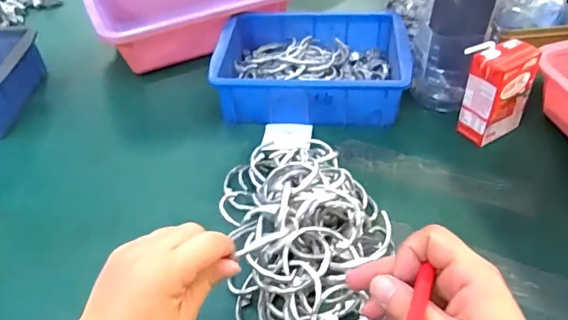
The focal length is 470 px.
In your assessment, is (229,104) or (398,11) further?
(398,11)

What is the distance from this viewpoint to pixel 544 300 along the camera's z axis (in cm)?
40.4

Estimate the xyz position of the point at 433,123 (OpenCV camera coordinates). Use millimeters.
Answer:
(190, -46, 585)

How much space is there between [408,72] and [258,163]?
20.6 cm

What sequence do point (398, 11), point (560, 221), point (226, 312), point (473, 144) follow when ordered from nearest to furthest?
1. point (226, 312)
2. point (560, 221)
3. point (473, 144)
4. point (398, 11)

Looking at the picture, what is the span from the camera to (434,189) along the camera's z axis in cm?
50.0

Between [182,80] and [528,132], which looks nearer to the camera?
[528,132]

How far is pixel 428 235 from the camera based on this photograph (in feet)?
0.920

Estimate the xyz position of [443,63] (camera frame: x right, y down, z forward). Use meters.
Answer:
(0.206, -0.124, 0.595)

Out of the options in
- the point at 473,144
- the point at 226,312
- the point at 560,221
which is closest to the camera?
the point at 226,312

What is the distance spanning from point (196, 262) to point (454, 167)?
1.151 feet

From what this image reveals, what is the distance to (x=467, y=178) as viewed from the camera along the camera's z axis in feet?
1.673

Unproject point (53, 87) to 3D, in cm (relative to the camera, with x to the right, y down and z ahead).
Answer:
(-33.9, -10.8, 69.2)

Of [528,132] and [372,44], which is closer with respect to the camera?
[528,132]

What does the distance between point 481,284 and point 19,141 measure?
580 millimetres

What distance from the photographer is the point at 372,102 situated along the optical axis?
55.6 centimetres

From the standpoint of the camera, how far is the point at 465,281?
263mm

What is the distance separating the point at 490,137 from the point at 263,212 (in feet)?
0.985

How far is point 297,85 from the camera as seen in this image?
552 millimetres

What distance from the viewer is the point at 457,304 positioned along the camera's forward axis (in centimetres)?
26.3

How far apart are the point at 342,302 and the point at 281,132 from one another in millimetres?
251

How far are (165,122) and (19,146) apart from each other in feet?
0.600

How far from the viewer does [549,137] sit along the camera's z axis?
1.788 feet
